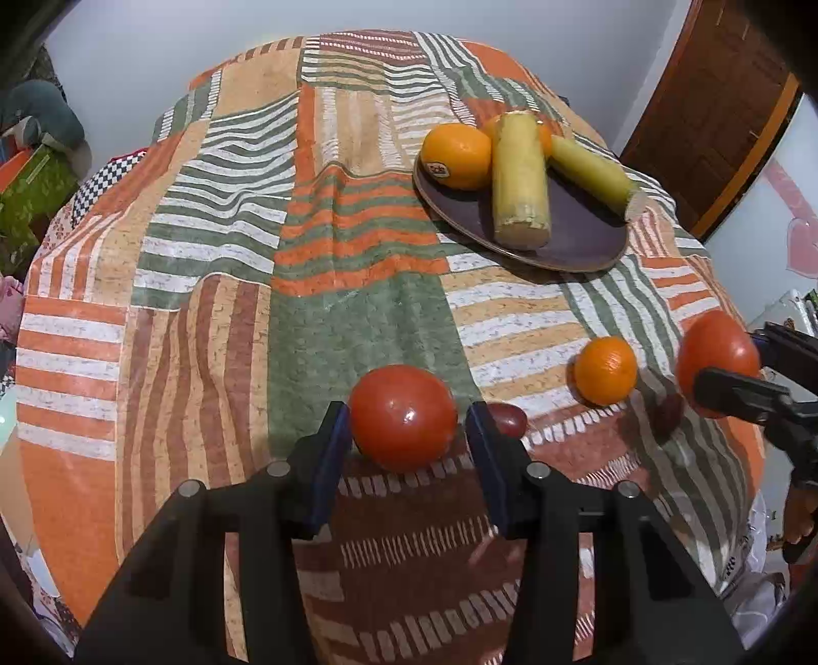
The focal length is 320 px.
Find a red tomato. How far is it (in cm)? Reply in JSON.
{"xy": [404, 412], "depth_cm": 11.2}
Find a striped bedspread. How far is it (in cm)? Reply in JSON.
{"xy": [262, 257], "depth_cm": 17.7}
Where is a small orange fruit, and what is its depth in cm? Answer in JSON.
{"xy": [606, 363], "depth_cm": 13.4}
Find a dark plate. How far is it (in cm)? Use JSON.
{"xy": [589, 239], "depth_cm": 21.7}
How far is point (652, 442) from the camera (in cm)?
13.6
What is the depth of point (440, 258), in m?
0.19
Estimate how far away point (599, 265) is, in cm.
19.0
